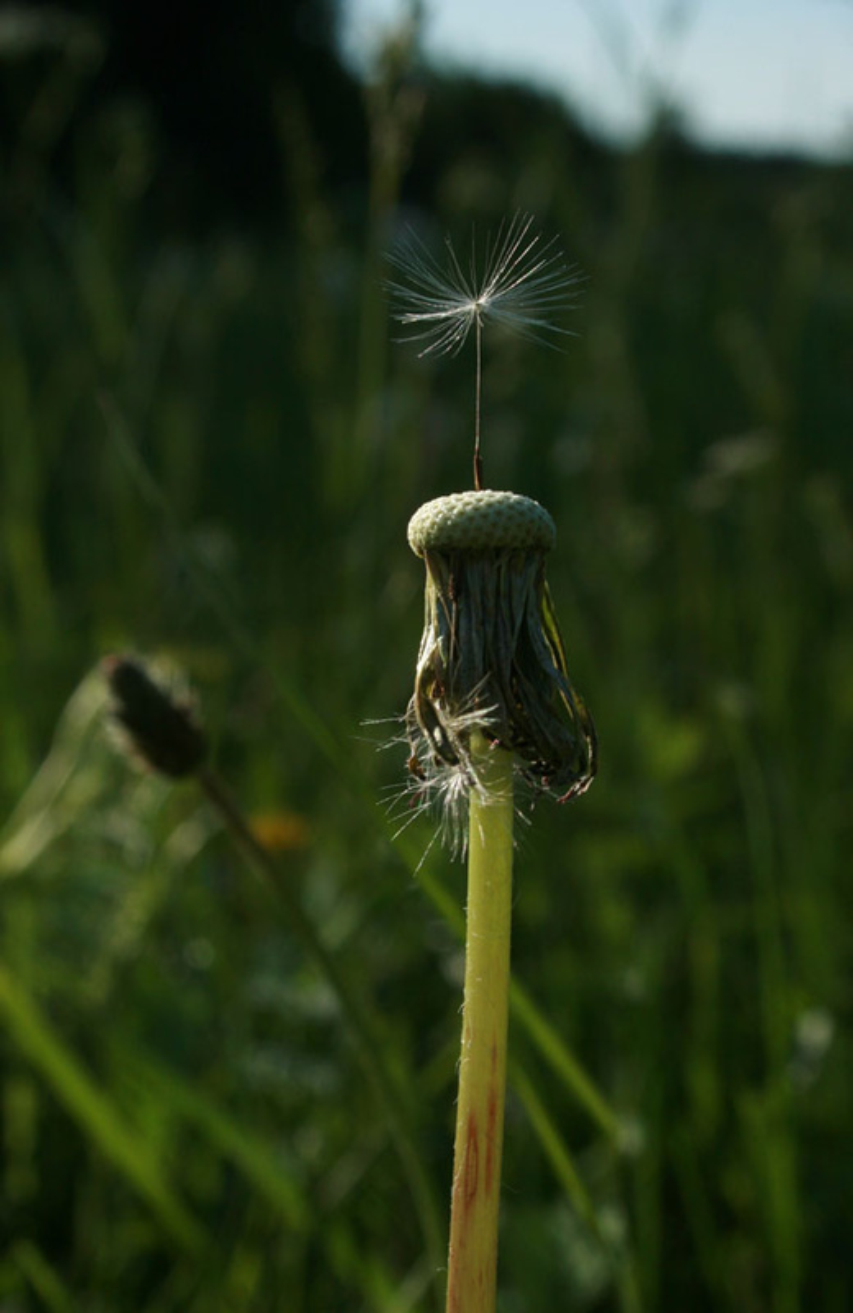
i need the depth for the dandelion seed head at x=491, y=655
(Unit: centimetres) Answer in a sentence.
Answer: The camera sees the dandelion seed head at x=491, y=655 at a depth of 13.8 cm.
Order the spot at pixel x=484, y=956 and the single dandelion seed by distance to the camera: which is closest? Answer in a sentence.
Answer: Between the spot at pixel x=484, y=956 and the single dandelion seed, the lens is nearest to the spot at pixel x=484, y=956.
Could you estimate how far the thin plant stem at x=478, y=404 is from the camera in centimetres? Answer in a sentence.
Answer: The depth of the thin plant stem at x=478, y=404 is 14.8 cm.
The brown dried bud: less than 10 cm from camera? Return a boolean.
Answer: false
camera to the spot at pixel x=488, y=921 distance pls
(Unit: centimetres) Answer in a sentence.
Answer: Looking through the camera, the spot at pixel x=488, y=921 is about 14.0 cm away.
